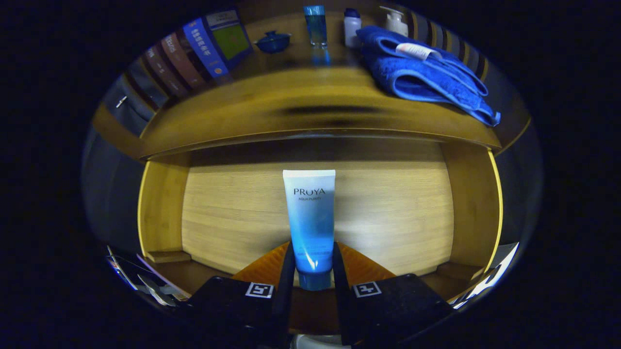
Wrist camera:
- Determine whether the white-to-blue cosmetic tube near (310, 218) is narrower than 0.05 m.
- Yes
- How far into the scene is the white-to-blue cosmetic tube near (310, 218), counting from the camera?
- 4.4 in
